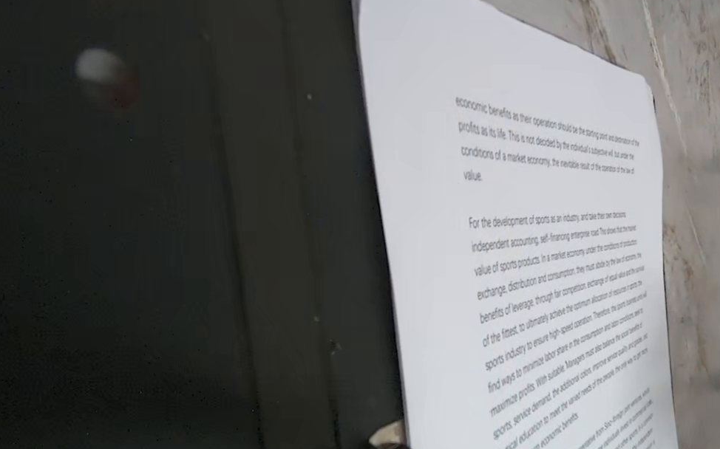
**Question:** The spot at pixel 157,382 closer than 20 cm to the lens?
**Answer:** Yes

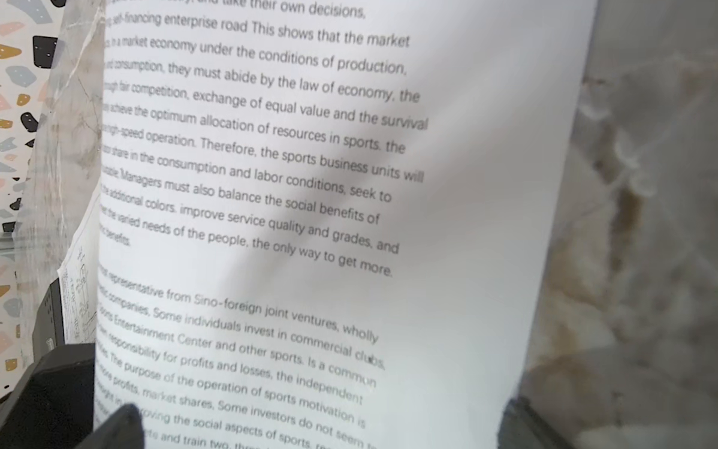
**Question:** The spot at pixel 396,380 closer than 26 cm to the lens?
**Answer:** Yes

